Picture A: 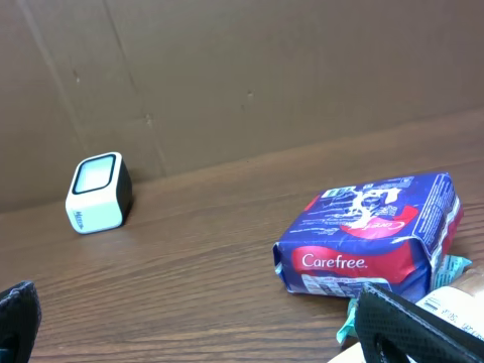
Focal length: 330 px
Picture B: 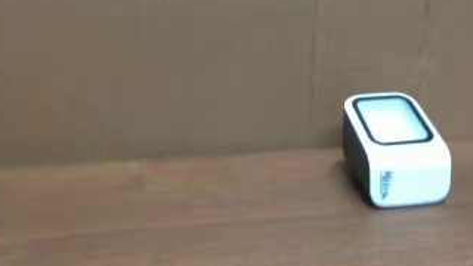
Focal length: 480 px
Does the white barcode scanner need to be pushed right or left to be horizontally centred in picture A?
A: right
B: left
A
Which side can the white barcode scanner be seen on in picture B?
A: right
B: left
A
